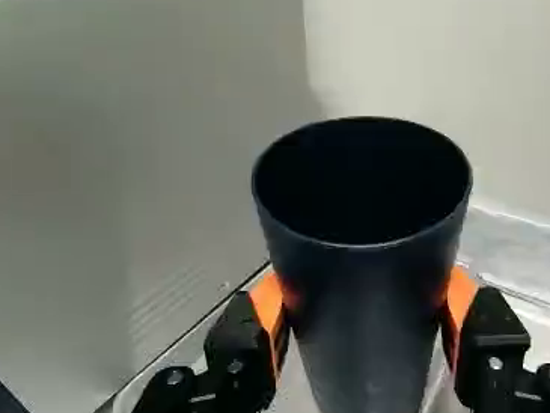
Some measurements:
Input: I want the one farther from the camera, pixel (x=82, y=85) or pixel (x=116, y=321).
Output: Pixel (x=116, y=321).
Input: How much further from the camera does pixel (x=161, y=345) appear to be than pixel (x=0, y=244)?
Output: Approximately 11.8 cm.
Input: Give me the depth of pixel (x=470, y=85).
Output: Approximately 35.4 cm.
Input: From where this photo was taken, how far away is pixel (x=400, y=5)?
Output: Approximately 36.9 cm.
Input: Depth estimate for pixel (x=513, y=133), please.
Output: Approximately 34.4 cm.
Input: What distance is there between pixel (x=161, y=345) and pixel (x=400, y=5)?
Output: Approximately 41.8 cm.
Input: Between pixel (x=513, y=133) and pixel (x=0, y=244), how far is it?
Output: Approximately 43.2 cm.
